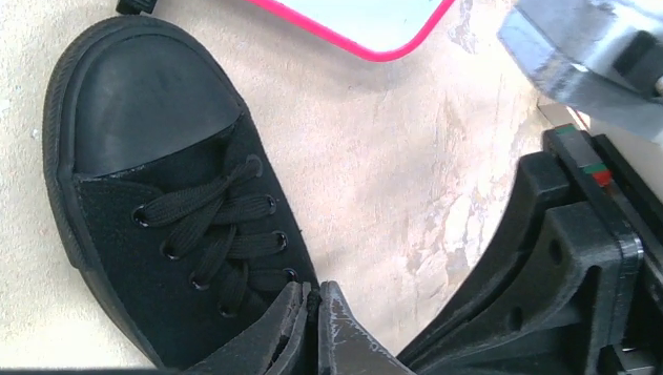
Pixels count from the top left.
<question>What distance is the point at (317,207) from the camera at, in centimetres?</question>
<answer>Looks like 26.0 centimetres.</answer>
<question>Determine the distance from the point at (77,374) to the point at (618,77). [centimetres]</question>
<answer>roughly 10.7 centimetres</answer>
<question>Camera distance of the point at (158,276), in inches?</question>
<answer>It's roughly 6.8 inches from the lens.</answer>
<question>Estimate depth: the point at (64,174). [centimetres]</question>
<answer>Roughly 16.1 centimetres from the viewpoint.</answer>
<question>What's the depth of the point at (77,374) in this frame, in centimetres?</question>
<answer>It's roughly 3.3 centimetres from the lens.</answer>
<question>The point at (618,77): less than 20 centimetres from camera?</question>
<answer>Yes.</answer>
